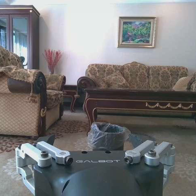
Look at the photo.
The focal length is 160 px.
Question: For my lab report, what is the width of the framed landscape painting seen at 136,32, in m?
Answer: Looks like 0.79 metres.

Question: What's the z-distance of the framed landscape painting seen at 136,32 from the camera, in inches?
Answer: It's 137 inches away.

